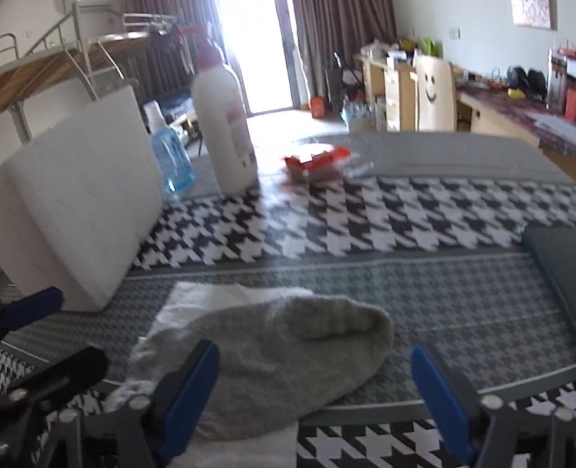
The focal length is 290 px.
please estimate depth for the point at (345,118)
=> 2303 mm.
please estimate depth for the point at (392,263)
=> 192 mm.
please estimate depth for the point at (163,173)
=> 348 mm.
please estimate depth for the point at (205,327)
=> 158 mm.
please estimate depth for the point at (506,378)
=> 106 mm.
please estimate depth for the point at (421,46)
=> 2039 mm.
